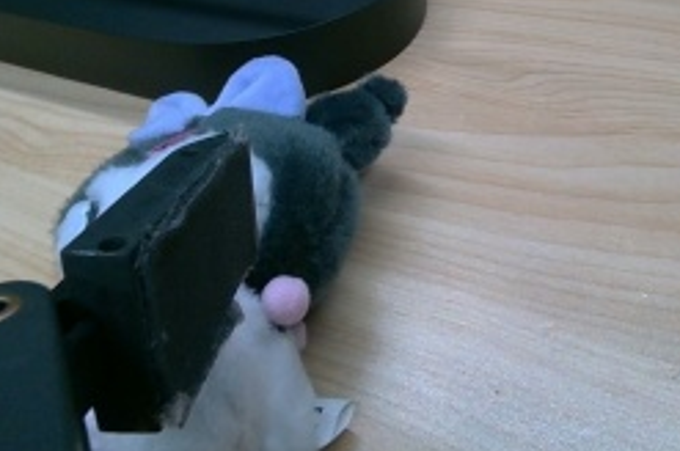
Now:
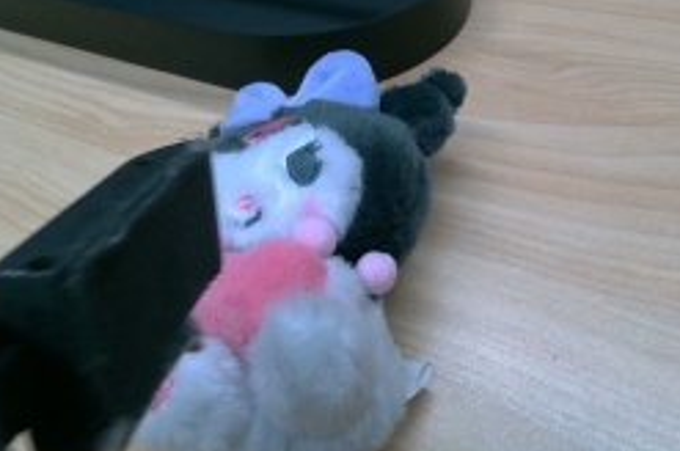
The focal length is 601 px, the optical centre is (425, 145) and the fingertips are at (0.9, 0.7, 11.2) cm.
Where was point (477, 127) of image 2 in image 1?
[425, 139]
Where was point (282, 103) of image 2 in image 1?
[198, 113]
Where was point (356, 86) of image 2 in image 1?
[279, 93]
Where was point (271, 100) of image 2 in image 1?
[187, 110]
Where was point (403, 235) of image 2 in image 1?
[321, 257]
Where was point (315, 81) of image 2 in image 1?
[235, 88]
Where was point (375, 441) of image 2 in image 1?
out of view
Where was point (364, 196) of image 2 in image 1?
[272, 213]
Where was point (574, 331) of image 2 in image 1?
[520, 361]
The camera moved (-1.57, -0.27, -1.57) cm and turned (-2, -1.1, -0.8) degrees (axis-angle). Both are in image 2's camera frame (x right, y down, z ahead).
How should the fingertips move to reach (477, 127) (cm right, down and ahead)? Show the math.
In image 1: (425, 139)
Lens distortion: small
Without the rotation = (425, 139) rotated by (2, 1.1, 0.8) degrees = (437, 118)
Parallax in x = 437 − 477 = -40 px
Pixels from centre = 437 − 425 = 12 px
Depth = (focal length × move right − pixels from centre × move ahead) ÷ parallax = (601 × (-1.57) − 12 × (-1.57)) ÷ (-40) = (-943.57 − (-18.84)) ÷ (-40) = -924.73 ÷ (-40) = 23.1 cm
Right of the camera = (x − centre x) × depth ÷ focal length = (477 − 425) × 23.1 ÷ 601 = 2.0 cm
Down from the camera = (y − centre y) × depth ÷ focal length = (127 − 145) × 23.1 ÷ 601 = -0.7 cm
From the fingertips = (right, down, depth) − fingertips = (2.0, -0.7, 23.1) − (0.9, 0.7, 11.2) = (1.1, -1.4, 11.9) cm
Between the fingers? no
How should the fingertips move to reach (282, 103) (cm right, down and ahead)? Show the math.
In image 1: (198, 113)
Lens distortion: small
Without the rotation = (198, 113) rotated by (2, 1.1, 0.8) degrees = (211, 89)
Parallax in x = 211 − 282 = -71 px
Pixels from centre = 211 − 425 = -214 px
Depth = (focal length × move right − pixels from centre × move ahead) ÷ parallax = (601 × (-1.57) − (-214) × (-1.57)) ÷ (-71) = (-943.57 − 335.98) ÷ (-71) = -1279.55 ÷ (-71) = 18.0 cm
Right of the camera = (x − centre x) × depth ÷ focal length = (282 − 425) × 18.0 ÷ 601 = -4.3 cm
Down from the camera = (y − centre y) × depth ÷ focal length = (103 − 145) × 18.0 ÷ 601 = -1.3 cm
From the fingertips = (right, down, depth) − fingertips = (-4.3, -1.3, 18.0) − (0.9, 0.7, 11.2) = (-5.2, -2.0, 6.8) cm
Between the fingers? no
